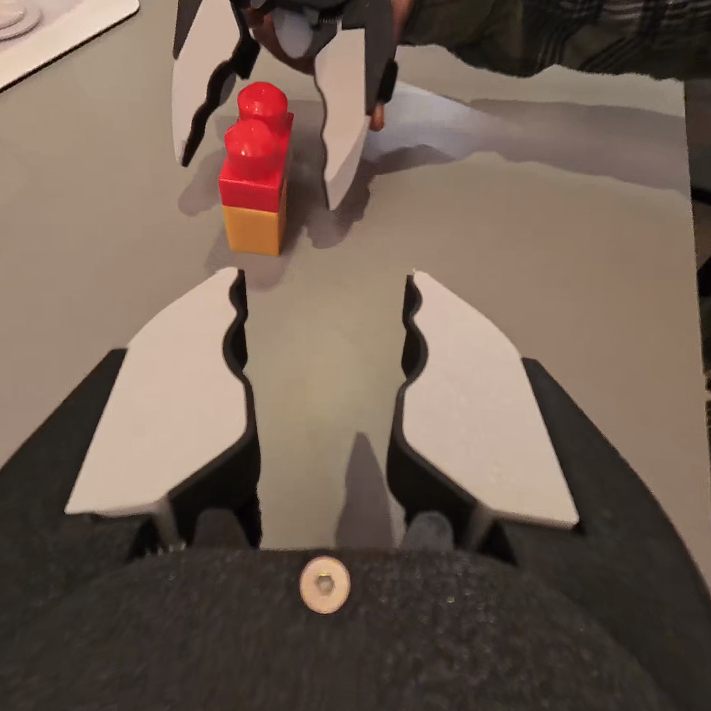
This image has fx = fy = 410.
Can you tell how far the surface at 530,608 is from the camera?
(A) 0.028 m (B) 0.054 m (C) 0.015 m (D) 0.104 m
B
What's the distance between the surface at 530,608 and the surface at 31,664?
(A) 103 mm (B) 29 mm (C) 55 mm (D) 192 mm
C
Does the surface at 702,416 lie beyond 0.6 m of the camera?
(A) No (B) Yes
A
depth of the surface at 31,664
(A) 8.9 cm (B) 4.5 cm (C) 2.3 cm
B
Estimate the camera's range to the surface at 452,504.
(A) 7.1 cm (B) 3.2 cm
A
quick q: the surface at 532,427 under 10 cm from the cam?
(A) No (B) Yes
B
